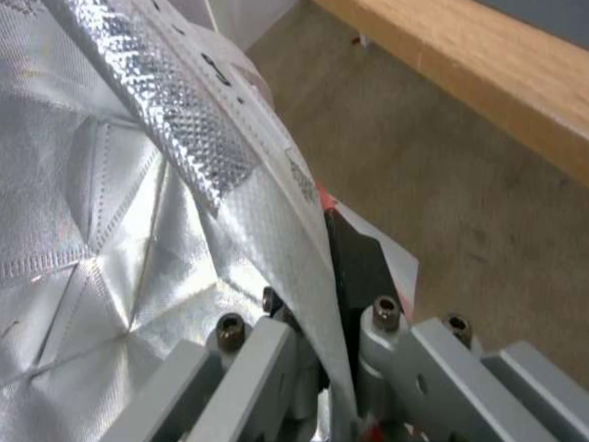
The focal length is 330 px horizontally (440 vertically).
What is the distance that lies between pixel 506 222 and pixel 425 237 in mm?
205

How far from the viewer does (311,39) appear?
1.39 meters

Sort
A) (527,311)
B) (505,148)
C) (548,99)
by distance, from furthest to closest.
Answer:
(505,148) → (527,311) → (548,99)

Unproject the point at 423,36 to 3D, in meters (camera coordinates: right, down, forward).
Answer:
(0.083, -0.089, 0.209)

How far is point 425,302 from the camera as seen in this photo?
84.2 centimetres

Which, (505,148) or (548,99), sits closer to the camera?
(548,99)

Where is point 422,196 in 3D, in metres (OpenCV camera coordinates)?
(0.375, -0.053, 0.968)

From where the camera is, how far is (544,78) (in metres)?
0.17

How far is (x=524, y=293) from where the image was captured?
0.79 meters

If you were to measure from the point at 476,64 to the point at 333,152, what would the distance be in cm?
94.6

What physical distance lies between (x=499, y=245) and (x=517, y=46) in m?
0.79

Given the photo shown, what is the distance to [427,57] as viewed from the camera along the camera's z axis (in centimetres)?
20.7

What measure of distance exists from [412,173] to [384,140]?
0.14 meters

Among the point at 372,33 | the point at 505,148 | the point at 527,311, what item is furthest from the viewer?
the point at 505,148

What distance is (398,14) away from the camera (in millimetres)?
225

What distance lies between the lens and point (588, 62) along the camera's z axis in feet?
0.55

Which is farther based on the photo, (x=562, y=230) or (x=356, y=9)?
(x=562, y=230)

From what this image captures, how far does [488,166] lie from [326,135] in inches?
20.05

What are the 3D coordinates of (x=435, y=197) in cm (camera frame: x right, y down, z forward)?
(40.8, -5.1, 95.4)

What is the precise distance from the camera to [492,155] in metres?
0.95

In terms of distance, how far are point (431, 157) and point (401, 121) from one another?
0.15 metres

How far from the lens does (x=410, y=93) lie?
1.13 metres

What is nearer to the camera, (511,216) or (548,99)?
(548,99)
